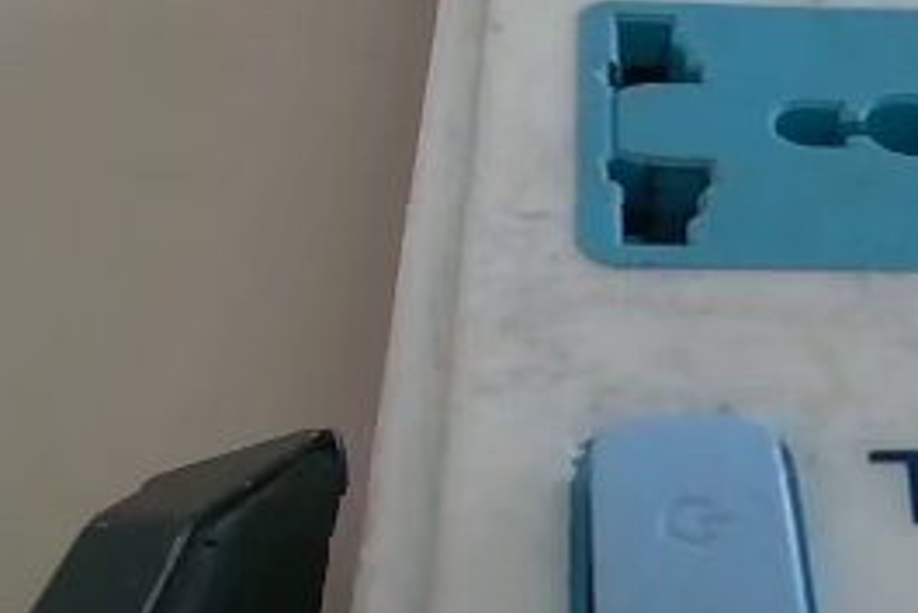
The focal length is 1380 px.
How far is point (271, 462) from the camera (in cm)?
9.3
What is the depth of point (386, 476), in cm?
7.8
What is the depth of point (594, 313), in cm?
8.7
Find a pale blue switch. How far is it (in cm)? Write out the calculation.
Pixel: (691, 566)
Edges: (569, 583), (808, 574)
Size in pixels = √((808 - 569)² + (583 - 574)²) = 239 px
True size ≈ 1.2 cm
Depth = focal length · true size / size in pixels = 1380 · 1.2 / 239 = 6.9 cm
